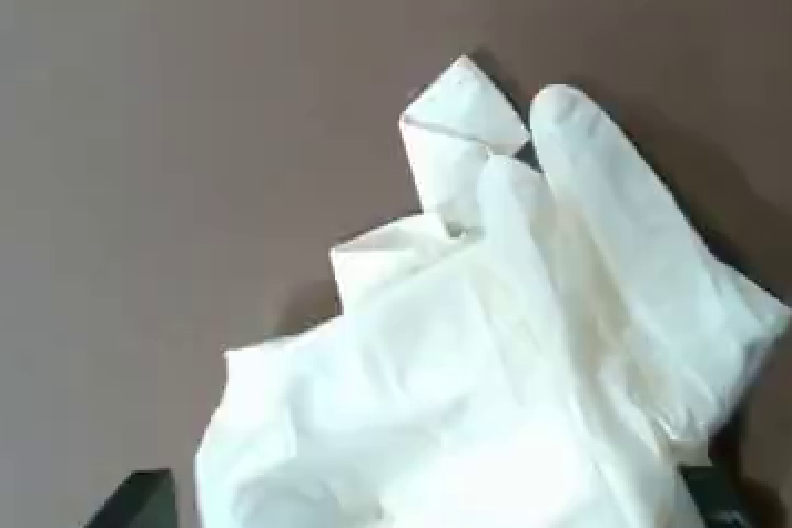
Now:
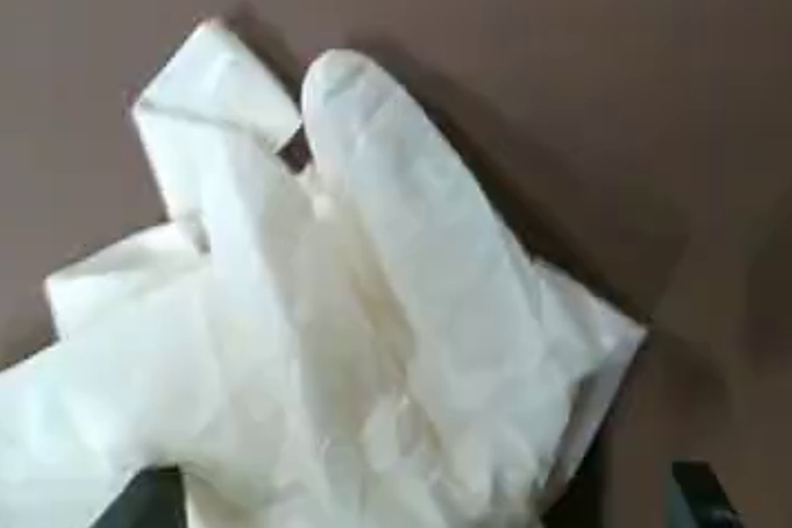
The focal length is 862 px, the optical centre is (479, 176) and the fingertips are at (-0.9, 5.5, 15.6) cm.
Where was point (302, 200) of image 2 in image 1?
[552, 203]
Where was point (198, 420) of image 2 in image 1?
[475, 364]
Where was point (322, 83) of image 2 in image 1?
[550, 110]
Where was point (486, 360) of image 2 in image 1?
[681, 327]
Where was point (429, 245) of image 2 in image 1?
[637, 239]
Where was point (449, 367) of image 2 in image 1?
[654, 330]
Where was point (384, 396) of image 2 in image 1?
[615, 349]
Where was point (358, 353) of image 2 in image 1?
[595, 317]
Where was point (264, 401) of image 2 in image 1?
[520, 352]
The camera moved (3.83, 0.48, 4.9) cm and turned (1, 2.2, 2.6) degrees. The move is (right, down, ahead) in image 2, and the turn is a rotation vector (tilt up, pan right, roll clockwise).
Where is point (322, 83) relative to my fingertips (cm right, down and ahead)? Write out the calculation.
In image 1: (550, 110)
Lens distortion: small
Without the rotation = (550, 110) rotated by (-1, -2.2, -2.6) degrees = (514, 123)
Shift in x = 514 - 322 = 192 px
Pixels from centre = 514 - 479 = 35 px
Depth = (focal length * move right - pixels from centre * move ahead) / shift = (862 * 3.83 - 35 * 4.9) / 192 = (3301.46 - 171.5) / 192 = 3129.96 / 192 = 16.3 cm
Right of the camera = (x - centre x) * depth / focal length = (322 - 479) * 16.3 / 862 = -3.0 cm
Down from the camera = (y - centre y) * depth / focal length = (83 - 176) * 16.3 / 862 = -1.8 cm
From the fingertips = (right, down, depth) - fingertips = (-3.0, -1.8, 16.3) - (-0.9, 5.5, 15.6) = (-2.1, -7.3, 0.7) cm
Between the fingers? no
